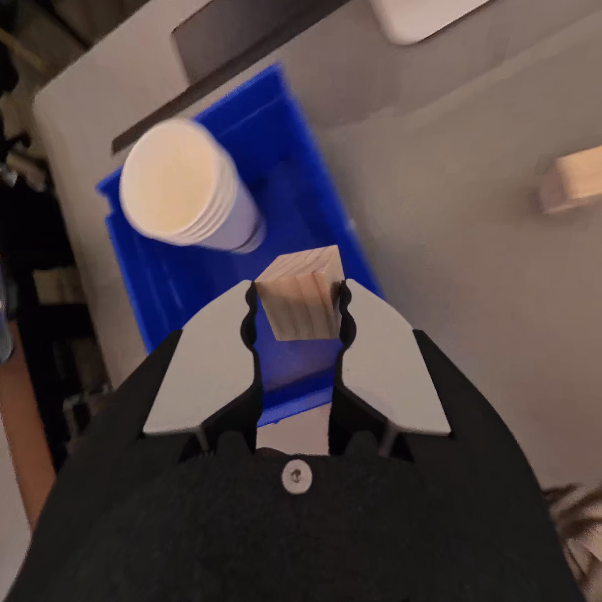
Relative to the camera, point (x=91, y=453) sits at a depth of 5.6 cm.
In the real scene, the blue bin at (x=325, y=182) and point (x=91, y=363) are separated by 160.8 cm, point to point.
distance from point (x=574, y=450) to the wooden cube at (x=303, y=300) is roughly 32.0 cm
